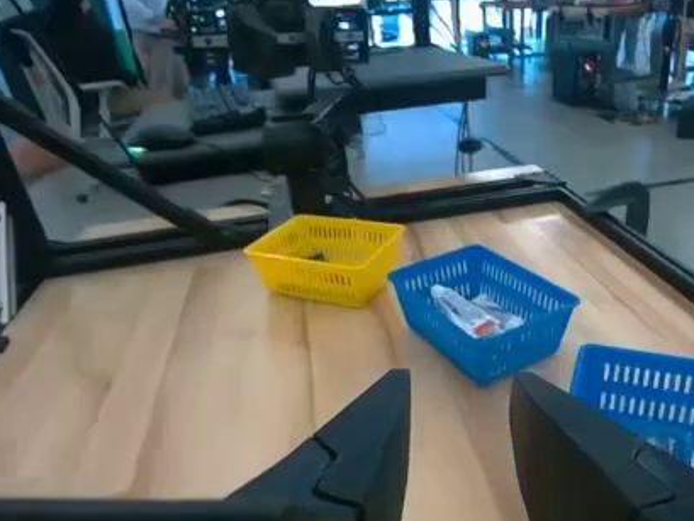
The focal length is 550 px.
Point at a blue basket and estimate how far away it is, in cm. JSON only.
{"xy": [475, 270], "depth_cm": 58.1}
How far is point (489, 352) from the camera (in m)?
0.44
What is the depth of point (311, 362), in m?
0.52
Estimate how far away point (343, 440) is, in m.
0.07
